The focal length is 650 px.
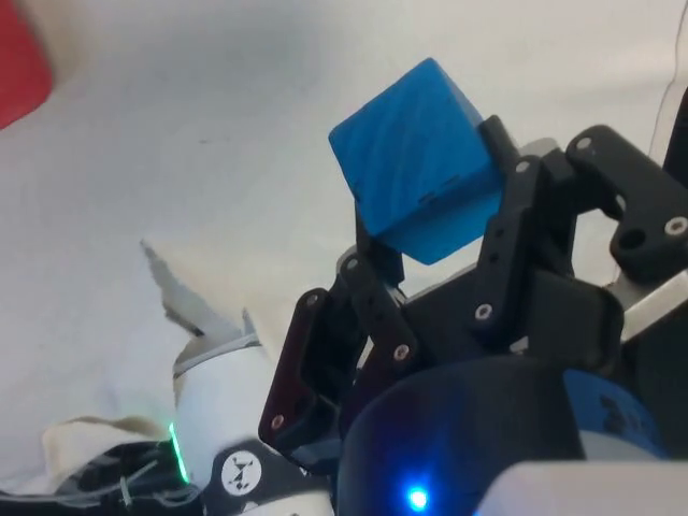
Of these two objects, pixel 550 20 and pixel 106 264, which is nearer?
pixel 550 20

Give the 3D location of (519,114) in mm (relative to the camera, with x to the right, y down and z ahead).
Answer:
(125, -112, 475)

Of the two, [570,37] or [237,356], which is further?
[237,356]

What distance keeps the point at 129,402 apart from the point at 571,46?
1.644 ft

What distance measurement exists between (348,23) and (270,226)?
180 millimetres

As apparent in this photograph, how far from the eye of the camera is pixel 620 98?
19.48 inches

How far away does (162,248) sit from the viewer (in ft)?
1.555

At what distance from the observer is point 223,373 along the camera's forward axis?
61.1 centimetres

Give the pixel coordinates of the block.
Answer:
(420, 162)

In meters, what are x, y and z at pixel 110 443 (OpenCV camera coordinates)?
(-0.253, 0.187, 0.707)

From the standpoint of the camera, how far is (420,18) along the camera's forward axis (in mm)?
375

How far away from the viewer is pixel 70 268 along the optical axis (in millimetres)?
466

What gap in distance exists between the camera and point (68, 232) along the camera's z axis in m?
0.434

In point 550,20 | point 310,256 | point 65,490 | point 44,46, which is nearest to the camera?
point 44,46

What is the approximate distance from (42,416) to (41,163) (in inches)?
14.22

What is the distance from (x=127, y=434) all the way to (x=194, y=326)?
0.168 metres

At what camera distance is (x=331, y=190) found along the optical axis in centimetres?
48.3

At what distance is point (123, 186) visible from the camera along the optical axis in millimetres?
414
